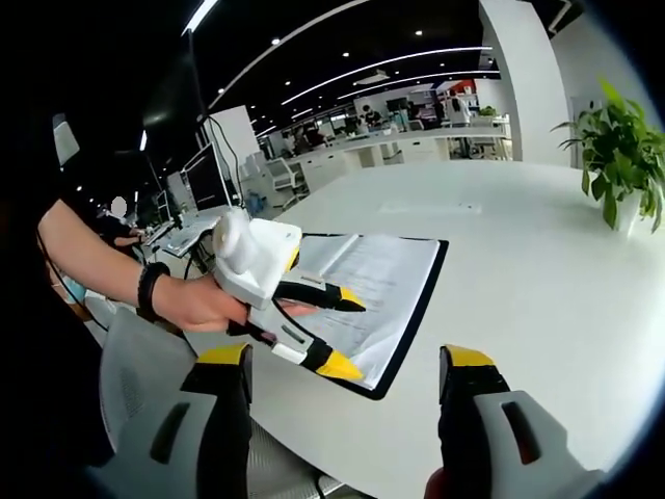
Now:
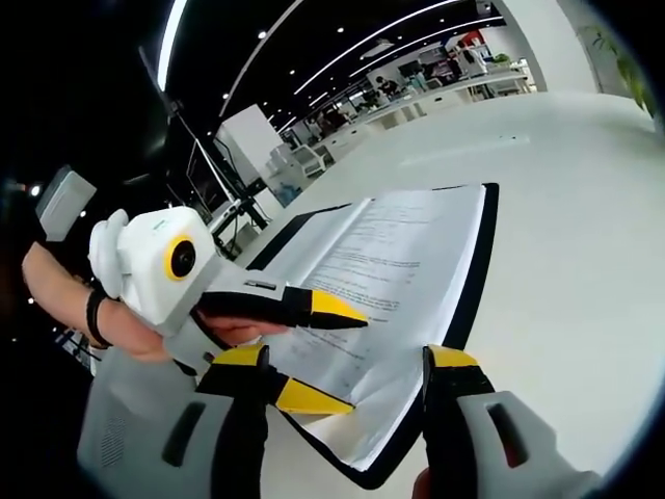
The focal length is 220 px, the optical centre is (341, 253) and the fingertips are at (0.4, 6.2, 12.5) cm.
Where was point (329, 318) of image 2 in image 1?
[349, 304]
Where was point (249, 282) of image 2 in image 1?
[304, 277]
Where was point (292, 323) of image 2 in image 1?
[324, 306]
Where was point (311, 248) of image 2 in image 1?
[312, 263]
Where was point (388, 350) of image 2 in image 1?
[378, 326]
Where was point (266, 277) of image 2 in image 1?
[313, 275]
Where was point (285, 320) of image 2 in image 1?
[321, 305]
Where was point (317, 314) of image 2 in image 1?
[344, 301]
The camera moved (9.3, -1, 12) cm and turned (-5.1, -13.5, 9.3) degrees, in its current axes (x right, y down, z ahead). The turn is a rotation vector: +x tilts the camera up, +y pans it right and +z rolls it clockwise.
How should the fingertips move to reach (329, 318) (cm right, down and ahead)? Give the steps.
Match in image 1: (349, 304)
Lens distortion: small
Without the rotation = (349, 304) rotated by (5.1, 13.5, -9.3) degrees = (408, 279)
Shift in x = 408 - 329 = 79 px
Pixels from centre = 408 - 341 = 67 px
Depth = (focal length · move right - pixels from centre · move ahead) / shift = (220 · 9.3 - 67 · 12) / 79 = (2046 - 804) / 79 = 1242 / 79 = 15.7 cm
Right of the camera = (x - centre x) · depth / focal length = (329 - 341) · 15.7 / 220 = -0.9 cm
Down from the camera = (y - centre y) · depth / focal length = (318 - 253) · 15.7 / 220 = 4.6 cm
Offset = (right, down, depth) - fingertips = (-0.9, 4.6, 15.7) - (0.4, 6.2, 12.5) = (-1.3, -1.6, 3.2) cm
Between the fingers? no
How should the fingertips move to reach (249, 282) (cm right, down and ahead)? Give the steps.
Match in image 1: (304, 277)
Lens distortion: small
Without the rotation = (304, 277) rotated by (5.1, 13.5, -9.3) degrees = (359, 259)
Shift in x = 359 - 249 = 110 px
Pixels from centre = 359 - 341 = 18 px
Depth = (focal length · move right - pixels from centre · move ahead) / shift = (220 · 9.3 - 18 · 12) / 110 = (2046 - 216) / 110 = 1830 / 110 = 16.6 cm
Right of the camera ≈ -7.4 cm
Down from the camera ≈ 2.3 cm
Offset = (right, down, depth) - fingertips = (-7.4, 2.3, 16.6) - (0.4, 6.2, 12.5) = (-7.8, -3.9, 4.1) cm
Between the fingers? no
